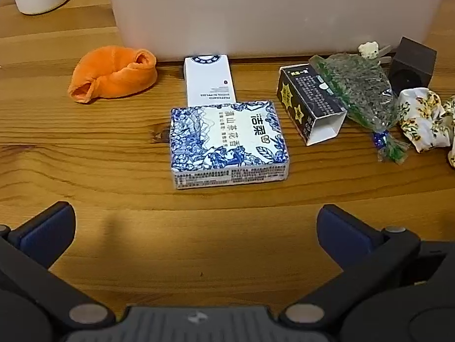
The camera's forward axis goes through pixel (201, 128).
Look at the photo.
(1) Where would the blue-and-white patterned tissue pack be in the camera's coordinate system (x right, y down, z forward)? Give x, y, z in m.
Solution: (0.017, 0.014, 0.200)
